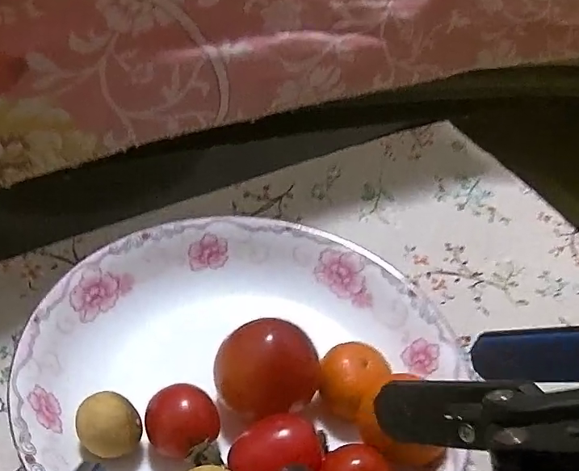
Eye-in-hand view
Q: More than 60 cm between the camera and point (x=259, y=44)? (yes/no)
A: No
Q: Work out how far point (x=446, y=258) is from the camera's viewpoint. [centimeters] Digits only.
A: 35.1
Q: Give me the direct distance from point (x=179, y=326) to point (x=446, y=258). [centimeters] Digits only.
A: 16.7
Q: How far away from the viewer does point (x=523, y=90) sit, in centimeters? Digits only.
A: 45.1
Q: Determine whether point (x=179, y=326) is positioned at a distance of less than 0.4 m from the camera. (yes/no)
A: Yes
